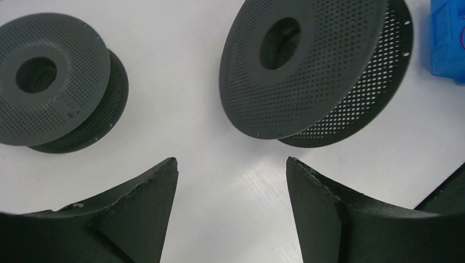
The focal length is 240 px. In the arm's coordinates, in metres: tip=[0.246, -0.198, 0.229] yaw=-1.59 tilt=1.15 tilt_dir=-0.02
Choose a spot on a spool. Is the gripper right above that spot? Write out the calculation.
Spool: at (315, 59)
Going straight down, the gripper lands at: (233, 185)
Error right in the image ≈ 0.071 m
Error up in the image ≈ 0.096 m
Image right, in the arm's axes = (cos(yaw), sin(yaw)) = (cos(-1.59), sin(-1.59)) = (-0.019, -1.000)
Image up, in the arm's axes = (-sin(yaw), cos(yaw)) = (1.000, -0.019)
Move = error right × image right + error up × image up = 0.071 × (-0.019, -1.000) + 0.096 × (1.000, -0.019) = (0.095, -0.073) m
New position = tip + move = (0.246, -0.198) + (0.095, -0.073) = (0.341, -0.271) m
Length of the move = √(0.095² + (-0.073)²) = 0.120 m
Lined up (within 0.02 m)? 0.120 ≥ 0.02, so no
